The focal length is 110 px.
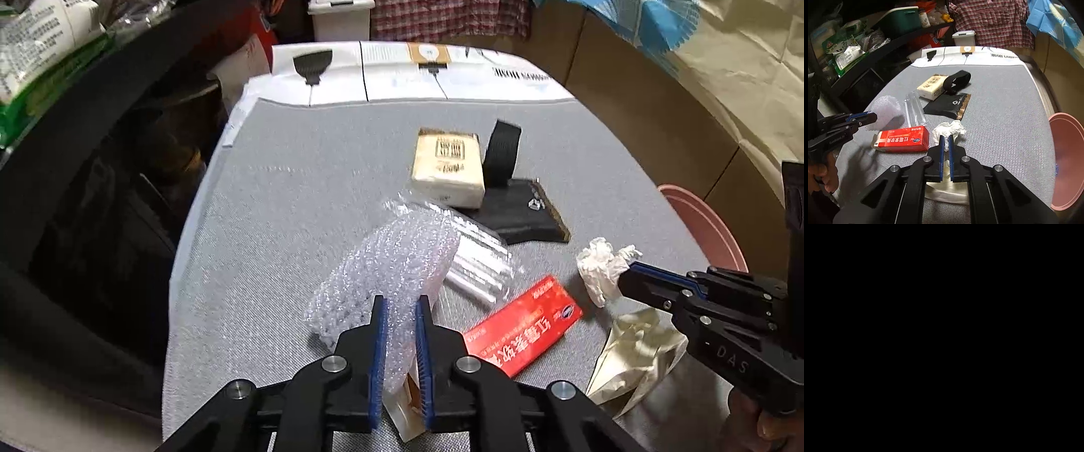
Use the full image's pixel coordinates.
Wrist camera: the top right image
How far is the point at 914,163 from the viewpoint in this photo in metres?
0.071

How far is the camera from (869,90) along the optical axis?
1.331 ft

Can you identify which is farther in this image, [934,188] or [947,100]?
[947,100]

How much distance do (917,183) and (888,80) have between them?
58.3 centimetres

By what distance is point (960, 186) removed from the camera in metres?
0.087

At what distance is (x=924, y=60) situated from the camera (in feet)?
1.401

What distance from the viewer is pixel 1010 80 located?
216 millimetres

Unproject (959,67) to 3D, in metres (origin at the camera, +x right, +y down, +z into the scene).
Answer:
(0.045, -0.145, 0.313)

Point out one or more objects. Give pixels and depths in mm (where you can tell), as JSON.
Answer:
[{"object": "red carton", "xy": [904, 139], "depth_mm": 153}, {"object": "green storage box", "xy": [901, 18]}, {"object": "counter", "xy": [1006, 110], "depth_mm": 168}, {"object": "crumpled tissue", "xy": [948, 129], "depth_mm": 137}]

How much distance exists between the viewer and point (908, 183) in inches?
2.02

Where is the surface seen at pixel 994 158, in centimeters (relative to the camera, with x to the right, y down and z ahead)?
(6.6, 6.2, 12.4)

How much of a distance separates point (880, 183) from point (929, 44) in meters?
0.815

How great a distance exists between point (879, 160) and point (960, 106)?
0.189m

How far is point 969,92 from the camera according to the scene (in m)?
0.224

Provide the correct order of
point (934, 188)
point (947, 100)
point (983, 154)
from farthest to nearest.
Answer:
point (947, 100), point (983, 154), point (934, 188)

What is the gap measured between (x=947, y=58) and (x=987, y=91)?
25.5 cm

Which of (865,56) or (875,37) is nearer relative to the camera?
(865,56)

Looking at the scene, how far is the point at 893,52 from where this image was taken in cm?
49.2
